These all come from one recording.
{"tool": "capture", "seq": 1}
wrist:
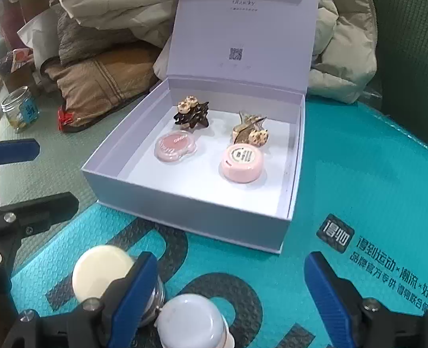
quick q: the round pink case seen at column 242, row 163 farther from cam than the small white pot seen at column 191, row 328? Yes.
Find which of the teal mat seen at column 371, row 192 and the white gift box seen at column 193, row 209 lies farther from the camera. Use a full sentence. Between the teal mat seen at column 371, row 192 and the white gift box seen at column 193, row 209, the more distant from the lens is the teal mat.
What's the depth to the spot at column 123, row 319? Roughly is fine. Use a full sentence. The camera is separated from the spot at column 123, row 319 by 7 centimeters.
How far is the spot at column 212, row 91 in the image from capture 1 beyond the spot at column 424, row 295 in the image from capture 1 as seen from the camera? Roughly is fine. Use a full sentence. The difference in camera distance, the spot at column 212, row 91 in the image from capture 1 minus the spot at column 424, row 295 in the image from capture 1, is 20 centimeters.
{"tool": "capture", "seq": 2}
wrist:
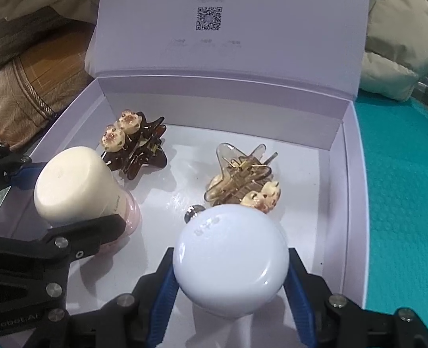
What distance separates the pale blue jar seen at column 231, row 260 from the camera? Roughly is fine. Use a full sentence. The pale blue jar seen at column 231, row 260 has a depth from the camera of 9 centimeters.
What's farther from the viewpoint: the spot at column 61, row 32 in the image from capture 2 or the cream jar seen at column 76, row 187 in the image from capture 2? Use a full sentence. Of the pair the spot at column 61, row 32 in the image from capture 2 and the cream jar seen at column 76, row 187 in the image from capture 2, the one farther out is the spot at column 61, row 32 in the image from capture 2.
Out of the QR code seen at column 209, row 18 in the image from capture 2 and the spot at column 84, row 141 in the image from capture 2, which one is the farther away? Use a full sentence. Given the QR code seen at column 209, row 18 in the image from capture 2 and the spot at column 84, row 141 in the image from capture 2, the farther one from the lens is the spot at column 84, row 141 in the image from capture 2.
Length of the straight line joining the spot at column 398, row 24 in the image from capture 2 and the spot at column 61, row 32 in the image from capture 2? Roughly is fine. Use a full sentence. The distance separating the spot at column 398, row 24 in the image from capture 2 and the spot at column 61, row 32 in the image from capture 2 is roughly 40 centimeters.
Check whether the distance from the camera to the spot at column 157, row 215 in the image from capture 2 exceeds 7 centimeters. Yes.
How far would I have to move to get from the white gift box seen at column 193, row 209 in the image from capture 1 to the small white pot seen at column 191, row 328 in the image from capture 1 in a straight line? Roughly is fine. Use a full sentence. Going straight from the white gift box seen at column 193, row 209 in the image from capture 1 to the small white pot seen at column 191, row 328 in the image from capture 1 covers 11 centimeters.
